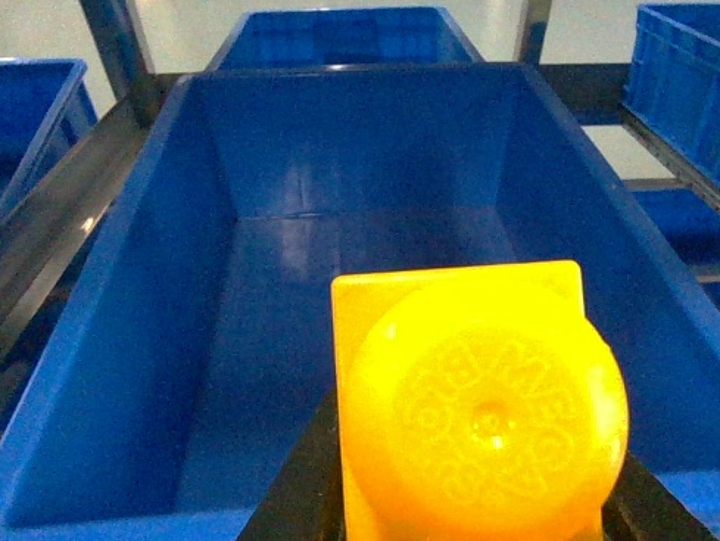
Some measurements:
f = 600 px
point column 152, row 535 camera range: 22.9 centimetres
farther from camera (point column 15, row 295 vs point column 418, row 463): Point column 15, row 295
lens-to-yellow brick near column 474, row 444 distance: 6.2 centimetres
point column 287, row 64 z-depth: 99.8 centimetres
